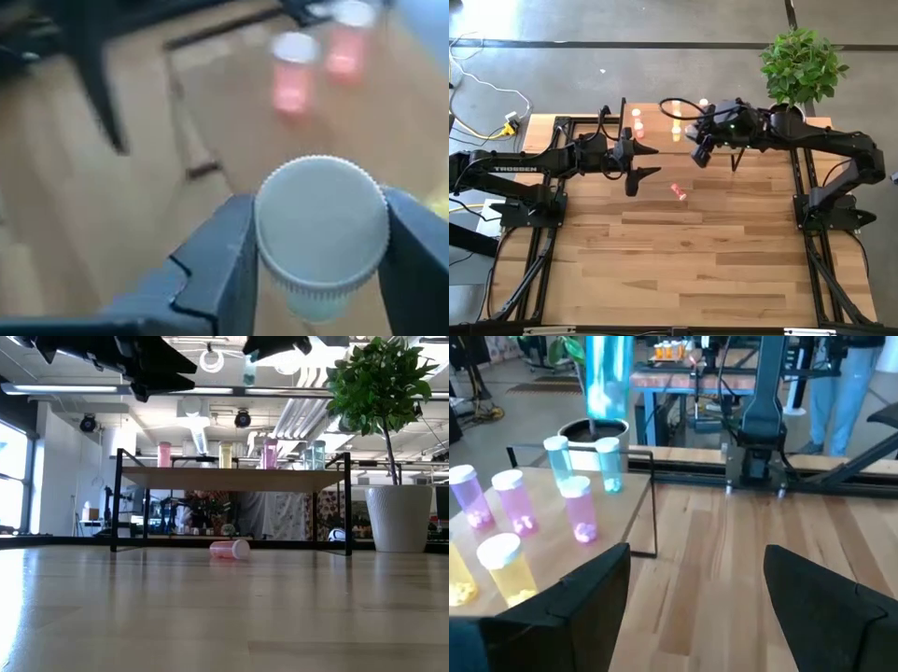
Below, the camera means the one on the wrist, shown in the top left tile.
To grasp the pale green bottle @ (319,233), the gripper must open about 2.6cm.
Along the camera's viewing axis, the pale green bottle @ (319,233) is 9.3cm out.
